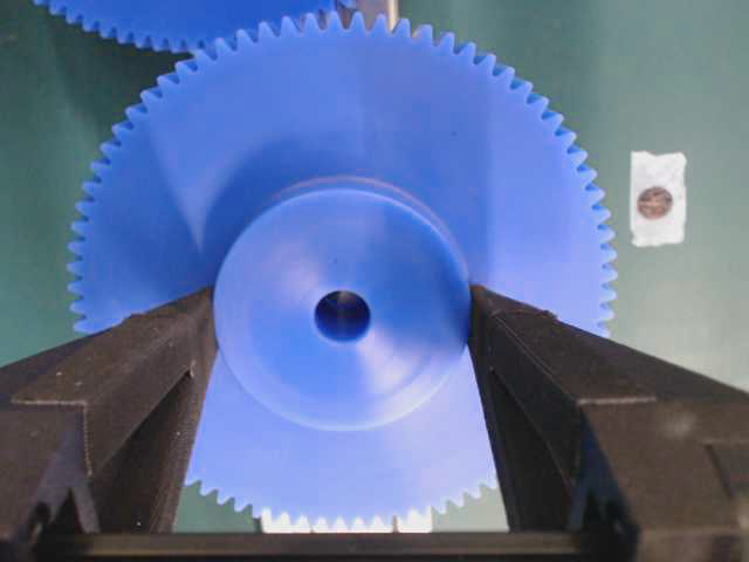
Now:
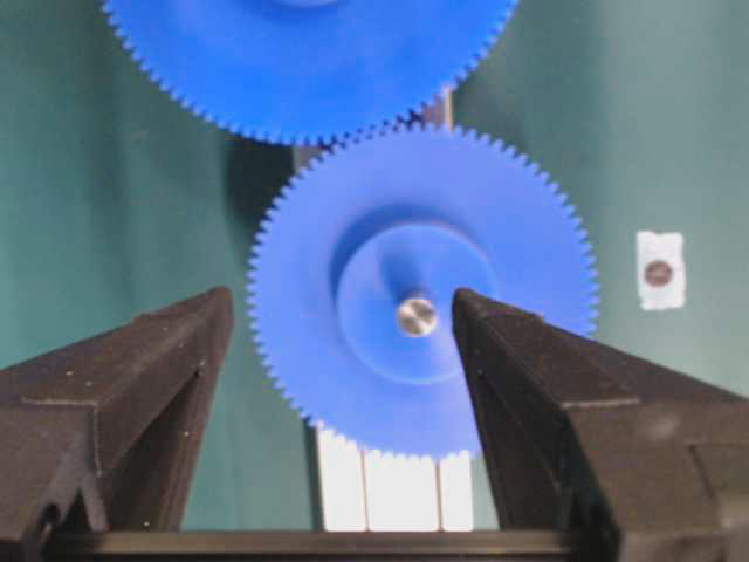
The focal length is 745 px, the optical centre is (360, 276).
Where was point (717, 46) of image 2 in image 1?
out of view
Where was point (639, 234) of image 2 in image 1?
[633, 156]
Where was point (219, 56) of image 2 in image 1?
out of view
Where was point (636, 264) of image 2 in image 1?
[628, 192]
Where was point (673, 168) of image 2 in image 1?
[679, 72]
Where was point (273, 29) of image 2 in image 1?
out of view
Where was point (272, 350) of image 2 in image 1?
hidden
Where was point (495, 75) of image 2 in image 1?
out of view
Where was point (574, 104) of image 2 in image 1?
out of view
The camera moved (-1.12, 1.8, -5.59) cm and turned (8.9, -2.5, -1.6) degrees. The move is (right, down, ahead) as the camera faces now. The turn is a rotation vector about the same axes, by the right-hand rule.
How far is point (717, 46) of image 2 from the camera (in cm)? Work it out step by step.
In image 1: out of view, so can't triangulate
Depth by eye ≈ 28.3 cm
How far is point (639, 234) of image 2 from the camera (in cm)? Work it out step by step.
In image 1: (633, 156)
Lens distortion: small
Without the rotation = (633, 156) rotated by (-8.9, 2.5, 1.6) degrees = (669, 280)
Shift in y = 280 − 234 = 46 px
Pixels from centre = 280 − 276 = 4 px
Depth = (focal length × move down − pixels from centre × move ahead) ÷ shift = (745 × 1.8 − 4 × (-5.59)) ÷ 46 = (1341 − (-22.36)) ÷ 46 = 1363.36 ÷ 46 = 29.6 cm
